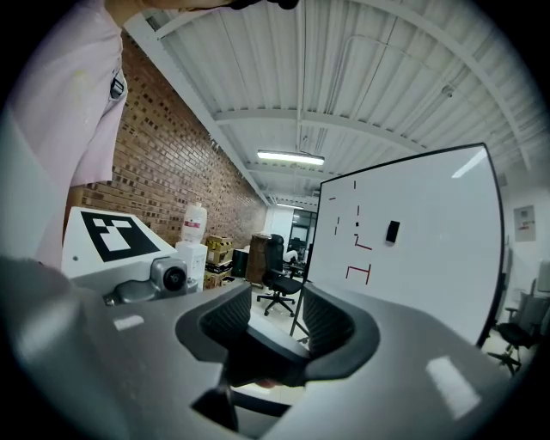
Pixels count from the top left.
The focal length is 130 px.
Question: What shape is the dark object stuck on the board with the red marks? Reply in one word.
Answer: Rectangular

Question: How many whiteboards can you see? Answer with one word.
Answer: One

Question: Could you estimate how far the spot at column 203, row 167 is from the camera? (in centimetres) Just the number.
Answer: 177

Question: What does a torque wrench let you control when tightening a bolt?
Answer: How much turning force is applied

Question: The spot at column 308, row 263: less than 60 cm from camera?
Answer: nope

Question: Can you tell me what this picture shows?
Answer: A gripper's jaws are in the foreground of a room with a brick wall, a whiteboard with red marks, office chairs, and a person in a pink garment at the left.

